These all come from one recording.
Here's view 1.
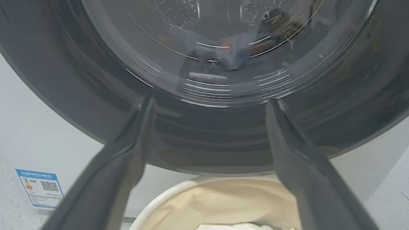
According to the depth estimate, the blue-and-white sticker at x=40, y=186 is 503 millimetres from the camera.
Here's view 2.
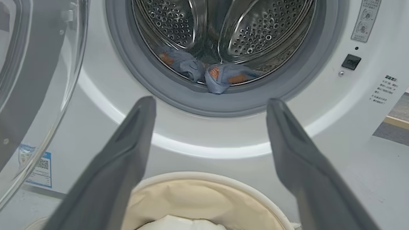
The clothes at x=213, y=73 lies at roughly 505 millimetres from the camera.
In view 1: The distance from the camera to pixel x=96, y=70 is 305 millimetres.
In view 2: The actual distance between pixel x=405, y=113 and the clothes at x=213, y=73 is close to 1081 millimetres.
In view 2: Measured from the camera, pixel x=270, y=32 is 730 millimetres away.
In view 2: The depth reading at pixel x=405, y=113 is 1163 millimetres.
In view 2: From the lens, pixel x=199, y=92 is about 510 millimetres away.
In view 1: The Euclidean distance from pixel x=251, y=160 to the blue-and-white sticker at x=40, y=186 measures 373 millimetres.
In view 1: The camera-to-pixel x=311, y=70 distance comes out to 325 millimetres.
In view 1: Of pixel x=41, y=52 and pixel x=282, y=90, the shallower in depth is pixel x=41, y=52.
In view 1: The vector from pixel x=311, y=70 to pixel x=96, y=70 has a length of 246 millimetres.
